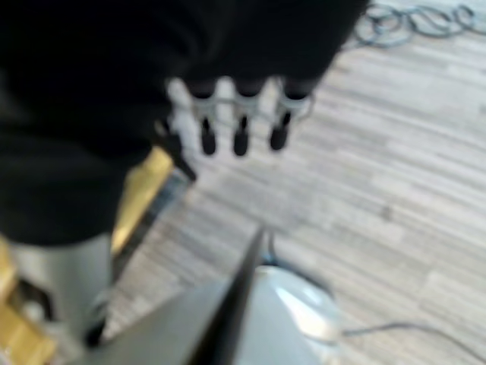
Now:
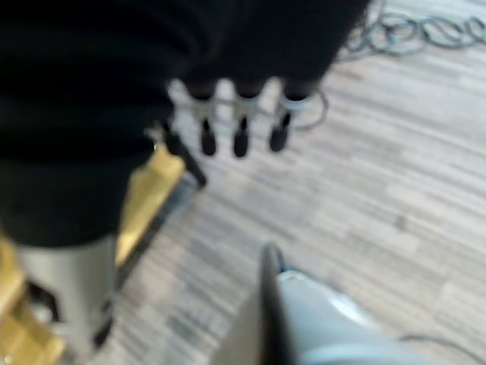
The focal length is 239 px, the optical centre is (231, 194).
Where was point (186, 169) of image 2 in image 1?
[174, 165]
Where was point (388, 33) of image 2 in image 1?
[375, 24]
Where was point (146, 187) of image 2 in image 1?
[136, 184]
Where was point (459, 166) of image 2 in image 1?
[445, 155]
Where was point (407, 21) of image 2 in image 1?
[392, 12]
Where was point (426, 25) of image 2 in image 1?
[413, 15]
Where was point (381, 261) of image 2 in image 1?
[366, 251]
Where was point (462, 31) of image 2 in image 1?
[450, 20]
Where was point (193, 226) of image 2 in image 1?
[183, 221]
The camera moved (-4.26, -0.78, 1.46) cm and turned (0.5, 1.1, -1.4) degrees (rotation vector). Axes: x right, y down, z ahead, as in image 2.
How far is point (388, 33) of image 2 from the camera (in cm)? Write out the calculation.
Match in image 1: (375, 24)
Lens distortion: small
Corrected for the turn = (375, 24) rotated by (-0.5, -1.1, 1.4) degrees = (372, 32)
Shift in x = 372 - 388 = -16 px
Pixels from centre = 372 - 231 = 141 px
Depth = (focal length * move right - pixels from centre * move ahead) / shift = (239 * (-4.26) - 141 * 1.46) / (-16) = (-1018.14 - 205.86) / (-16) = -1224 / (-16) = 76.5 cm
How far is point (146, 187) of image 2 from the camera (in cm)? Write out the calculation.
Match in image 1: (136, 184)
Lens distortion: small
Corrected for the turn = (136, 184) rotated by (-0.5, -1.1, 1.4) degrees = (131, 184)
Shift in x = 131 - 146 = -15 px
Pixels from centre = 131 - 231 = -100 px
Depth = (focal length * move right - pixels from centre * move ahead) / shift = (239 * (-4.26) - (-100) * 1.46) / (-15) = (-1018.14 - (-146)) / (-15) = -872.14 / (-15) = 58.1 cm
